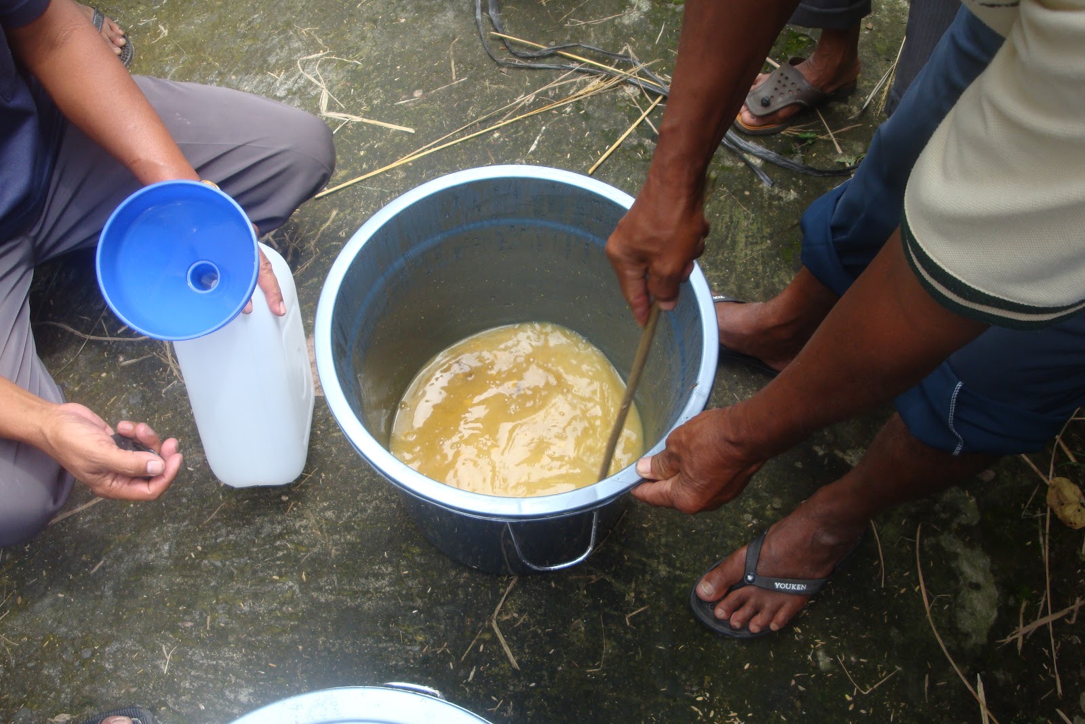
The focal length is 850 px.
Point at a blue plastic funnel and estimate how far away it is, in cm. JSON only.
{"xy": [178, 260], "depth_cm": 97.0}
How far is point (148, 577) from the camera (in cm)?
117.1
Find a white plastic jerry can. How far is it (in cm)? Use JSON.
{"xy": [254, 390], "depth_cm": 105.0}
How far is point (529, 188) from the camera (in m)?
1.019
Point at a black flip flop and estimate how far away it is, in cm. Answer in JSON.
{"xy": [761, 583], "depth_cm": 109.8}
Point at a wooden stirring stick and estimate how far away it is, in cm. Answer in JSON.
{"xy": [632, 387], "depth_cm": 96.6}
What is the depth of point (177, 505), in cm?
121.1
